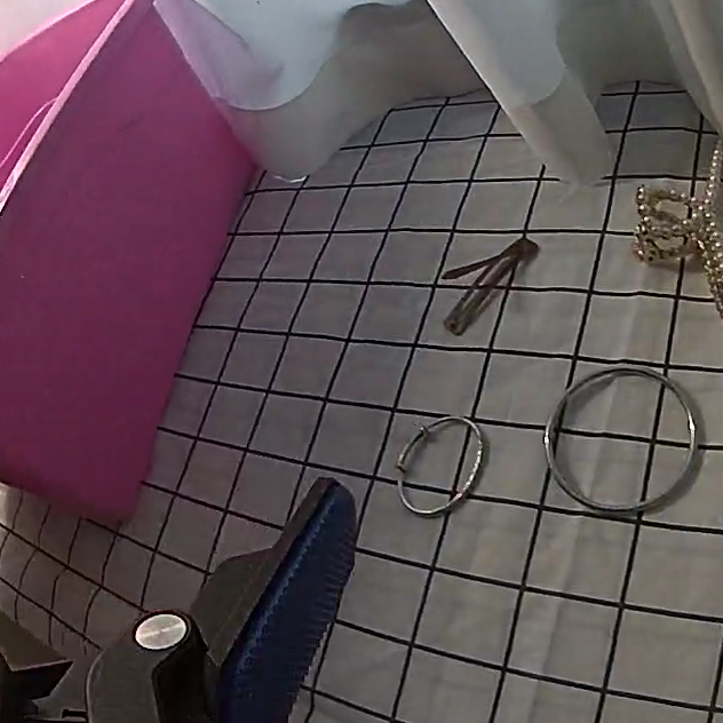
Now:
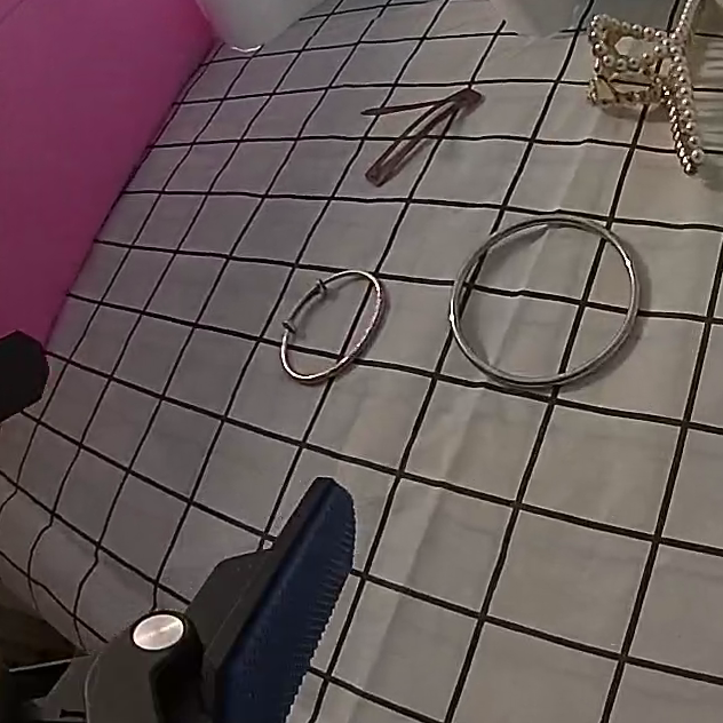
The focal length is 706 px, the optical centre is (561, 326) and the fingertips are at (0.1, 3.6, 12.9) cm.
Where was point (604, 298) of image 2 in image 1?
[669, 436]
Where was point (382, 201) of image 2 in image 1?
[465, 350]
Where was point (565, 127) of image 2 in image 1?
[617, 279]
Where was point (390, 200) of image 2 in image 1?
[472, 350]
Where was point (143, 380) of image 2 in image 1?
[261, 513]
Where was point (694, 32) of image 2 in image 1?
[719, 184]
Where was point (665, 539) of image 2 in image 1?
out of view
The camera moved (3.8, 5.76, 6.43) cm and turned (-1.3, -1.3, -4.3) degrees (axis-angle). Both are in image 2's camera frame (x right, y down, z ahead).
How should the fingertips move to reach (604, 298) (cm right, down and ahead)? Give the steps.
In image 1: (669, 436)
Lens distortion: small
With the camera's turn undone = (669, 436) rotated by (1.3, 1.3, 4.3) degrees = (677, 428)
Disparity in y = 428 − 298 = 130 px
Pixels from centre = 428 − 326 = 102 px
Depth = (focal length × move down − pixels from centre × move ahead) ÷ disparity = (706 × 5.76 − 102 × 6.43) ÷ 130 = (4066.56 − 655.86) ÷ 130 = 3410.7 ÷ 130 = 26.2 cm
Right of the camera = (x − centre x) × depth ÷ focal length = (604 − 561) × 26.2 ÷ 706 = 1.6 cm
Down from the camera = (y − centre y) × depth ÷ focal length = (298 − 326) × 26.2 ÷ 706 = -1.0 cm
From the fingertips = (right, down, depth) − fingertips = (1.6, -1.0, 26.2) − (0.1, 3.6, 12.9) = (1.5, -4.6, 13.3) cm
Between the fingers? no
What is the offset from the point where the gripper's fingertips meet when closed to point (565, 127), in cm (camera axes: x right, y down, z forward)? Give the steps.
In image 1: (617, 279)
Lens distortion: small
With the camera's turn undone = (617, 279) rotated by (1.3, 1.3, 4.3) degrees = (637, 268)
Disparity in y = 268 − 127 = 141 px
Pixels from centre = 268 − 326 = -58 px
Depth = (focal length × move down − pixels from centre × move ahead) ÷ disparity = (706 × 5.76 − (-58) × 6.43) ÷ 141 = (4066.56 − (-372.94)) ÷ 141 = 4439.5 ÷ 141 = 31.5 cm
Right of the camera ≈ 0.2 cm
Down from the camera ≈ -9.1 cm
From the fingertips = (right, down, depth) − fingertips = (0.2, -9.1, 31.5) − (0.1, 3.6, 12.9) = (0.1, -12.7, 18.6) cm
Between the fingers? no
